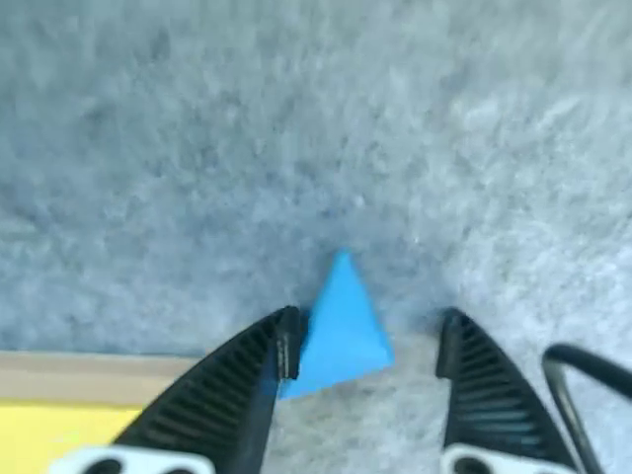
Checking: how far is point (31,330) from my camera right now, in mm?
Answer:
125
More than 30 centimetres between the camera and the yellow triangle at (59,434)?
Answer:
no
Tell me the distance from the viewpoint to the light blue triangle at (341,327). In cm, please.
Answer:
11
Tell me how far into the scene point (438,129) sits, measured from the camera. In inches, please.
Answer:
4
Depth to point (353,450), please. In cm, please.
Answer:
14
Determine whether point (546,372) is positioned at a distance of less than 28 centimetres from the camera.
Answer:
yes
